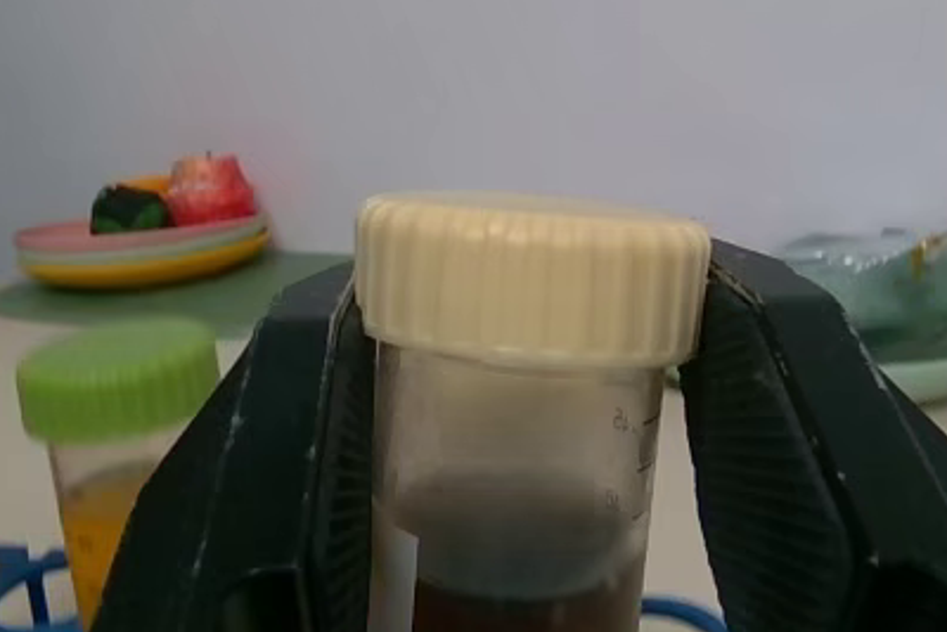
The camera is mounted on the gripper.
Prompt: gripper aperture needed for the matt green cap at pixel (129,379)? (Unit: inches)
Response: 1.4 inches

